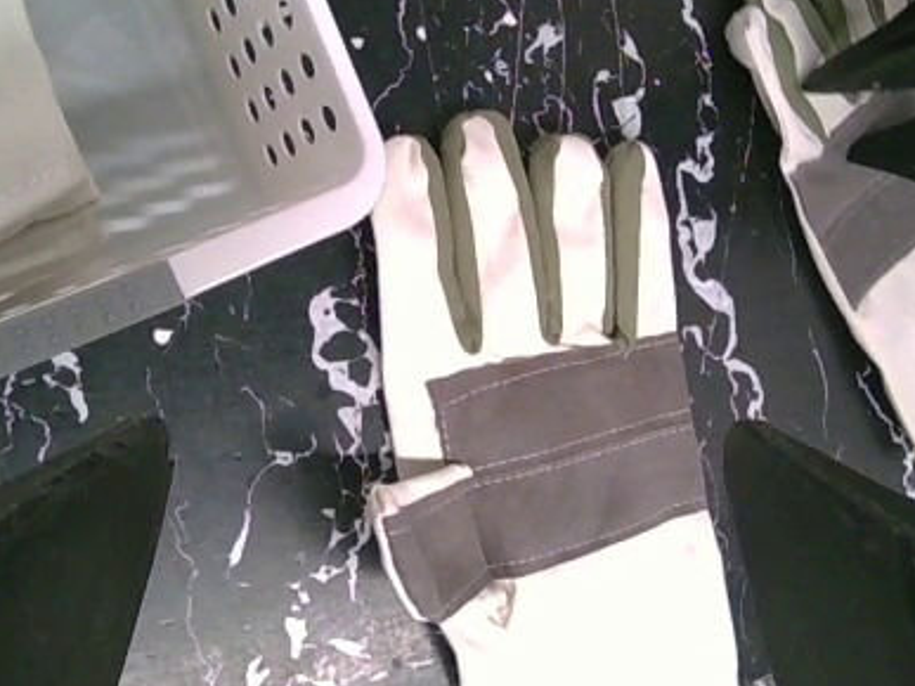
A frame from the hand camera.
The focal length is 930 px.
**To bring the basket at column 213, row 102 to the glove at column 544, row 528, is the motion to the right or to the left in the image?**
Right

**Which way does the basket at column 213, row 102 have to go in the picture to reach the glove? Up or down?**
Down

